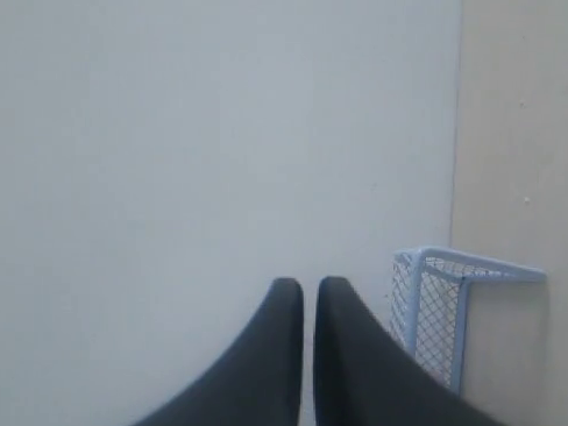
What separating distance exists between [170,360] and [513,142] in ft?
1.100

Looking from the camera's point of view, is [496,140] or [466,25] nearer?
[496,140]

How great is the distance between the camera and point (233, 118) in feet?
1.507

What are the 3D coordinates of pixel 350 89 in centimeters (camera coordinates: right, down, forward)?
(6.0, -11.1, 50.8)

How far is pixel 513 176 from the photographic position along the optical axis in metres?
0.485

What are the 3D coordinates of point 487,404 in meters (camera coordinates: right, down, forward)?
(0.166, 0.156, 0.469)

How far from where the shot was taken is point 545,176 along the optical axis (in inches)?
17.83

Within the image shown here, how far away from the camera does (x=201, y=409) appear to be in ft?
0.226

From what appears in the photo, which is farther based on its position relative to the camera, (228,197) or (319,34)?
(319,34)

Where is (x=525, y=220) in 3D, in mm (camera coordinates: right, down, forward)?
(198, 6, 464)

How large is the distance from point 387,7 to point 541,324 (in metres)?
0.313

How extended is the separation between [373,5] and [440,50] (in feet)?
0.274

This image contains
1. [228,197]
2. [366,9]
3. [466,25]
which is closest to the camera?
[228,197]

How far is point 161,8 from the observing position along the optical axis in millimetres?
444

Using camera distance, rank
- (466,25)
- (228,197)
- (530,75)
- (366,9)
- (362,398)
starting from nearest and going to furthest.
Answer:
(362,398) < (228,197) < (530,75) < (366,9) < (466,25)

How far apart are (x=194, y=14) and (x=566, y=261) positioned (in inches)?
13.49

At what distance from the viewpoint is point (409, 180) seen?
0.524 meters

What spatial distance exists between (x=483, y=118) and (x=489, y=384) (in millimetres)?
240

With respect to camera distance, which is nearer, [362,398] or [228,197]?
[362,398]

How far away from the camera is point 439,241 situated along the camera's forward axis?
1.734ft

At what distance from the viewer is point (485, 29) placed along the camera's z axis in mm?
554

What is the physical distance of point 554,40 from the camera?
1.540 ft

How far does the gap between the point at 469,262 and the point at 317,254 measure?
0.126 m
